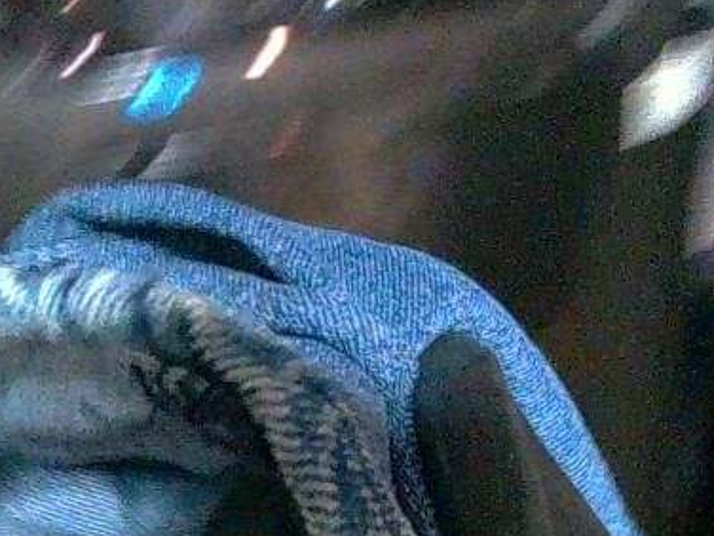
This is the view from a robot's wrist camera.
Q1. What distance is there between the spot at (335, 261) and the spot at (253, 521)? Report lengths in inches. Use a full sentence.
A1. Going straight from the spot at (335, 261) to the spot at (253, 521) covers 1.8 inches.

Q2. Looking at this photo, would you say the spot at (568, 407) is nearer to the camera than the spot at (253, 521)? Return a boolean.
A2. false

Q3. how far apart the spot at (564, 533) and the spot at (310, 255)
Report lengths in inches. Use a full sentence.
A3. The spot at (564, 533) and the spot at (310, 255) are 2.0 inches apart.

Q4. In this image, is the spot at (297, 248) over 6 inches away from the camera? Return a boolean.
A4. false

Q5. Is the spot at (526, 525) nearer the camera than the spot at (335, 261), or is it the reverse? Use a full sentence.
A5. Checking the spot at (526, 525) against the spot at (335, 261), the one with less depth is the spot at (526, 525).

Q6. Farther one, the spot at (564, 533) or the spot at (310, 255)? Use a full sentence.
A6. Ranking the spot at (564, 533) and the spot at (310, 255) by depth, the farther comes out as the spot at (310, 255).

